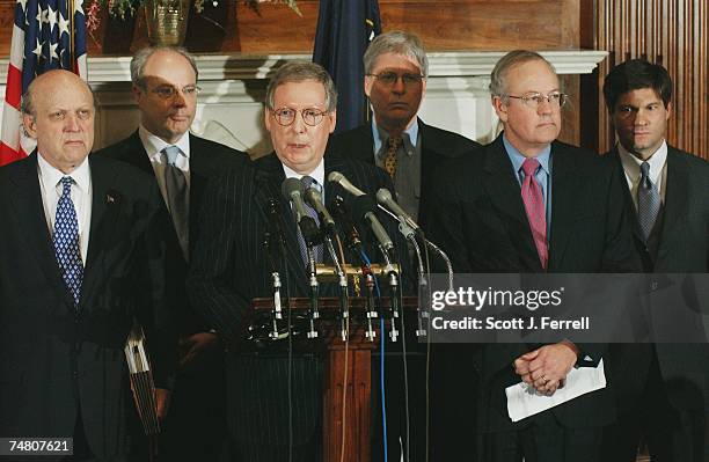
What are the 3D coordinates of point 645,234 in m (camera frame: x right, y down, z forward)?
(1.08, 0.01, 9.31)

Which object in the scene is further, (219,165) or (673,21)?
(673,21)

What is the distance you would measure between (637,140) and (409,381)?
8.00ft

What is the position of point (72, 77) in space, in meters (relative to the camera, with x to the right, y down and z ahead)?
(-0.97, -0.53, 8.63)

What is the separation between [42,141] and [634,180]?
2.40 metres

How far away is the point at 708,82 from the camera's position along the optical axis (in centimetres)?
1202

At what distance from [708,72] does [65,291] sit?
4783mm

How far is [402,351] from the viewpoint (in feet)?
23.3

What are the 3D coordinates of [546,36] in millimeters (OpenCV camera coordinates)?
(936, -951, 12320)

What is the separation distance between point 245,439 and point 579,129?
5.06 m

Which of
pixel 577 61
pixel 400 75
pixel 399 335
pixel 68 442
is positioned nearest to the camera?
pixel 399 335

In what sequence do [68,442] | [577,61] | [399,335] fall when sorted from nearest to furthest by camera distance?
[399,335]
[68,442]
[577,61]

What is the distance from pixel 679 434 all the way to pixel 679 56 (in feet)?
11.3

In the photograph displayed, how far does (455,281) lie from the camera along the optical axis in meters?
8.20

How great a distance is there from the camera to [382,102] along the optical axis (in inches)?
391

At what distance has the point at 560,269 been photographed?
27.0 feet

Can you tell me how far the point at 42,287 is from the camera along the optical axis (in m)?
8.09

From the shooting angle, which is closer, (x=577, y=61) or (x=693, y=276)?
(x=693, y=276)

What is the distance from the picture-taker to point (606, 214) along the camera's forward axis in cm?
841

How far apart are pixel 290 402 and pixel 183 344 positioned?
237 centimetres

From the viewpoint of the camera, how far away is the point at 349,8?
35.3ft

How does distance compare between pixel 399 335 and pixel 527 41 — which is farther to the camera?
pixel 527 41

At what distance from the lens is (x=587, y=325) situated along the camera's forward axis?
816cm
